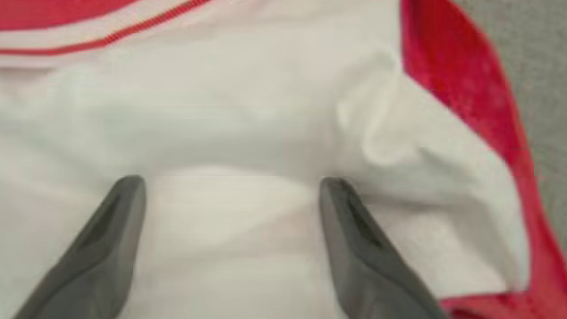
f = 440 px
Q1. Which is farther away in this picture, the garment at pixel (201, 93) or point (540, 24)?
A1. point (540, 24)

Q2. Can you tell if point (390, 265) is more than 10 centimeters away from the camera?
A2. No.

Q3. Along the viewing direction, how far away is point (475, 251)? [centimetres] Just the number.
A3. 9.4

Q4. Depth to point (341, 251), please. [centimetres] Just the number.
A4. 8.8

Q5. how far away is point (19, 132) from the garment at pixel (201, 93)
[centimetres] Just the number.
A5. 4.5

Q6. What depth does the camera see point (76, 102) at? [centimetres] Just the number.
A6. 9.4

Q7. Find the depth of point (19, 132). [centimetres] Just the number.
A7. 9.5

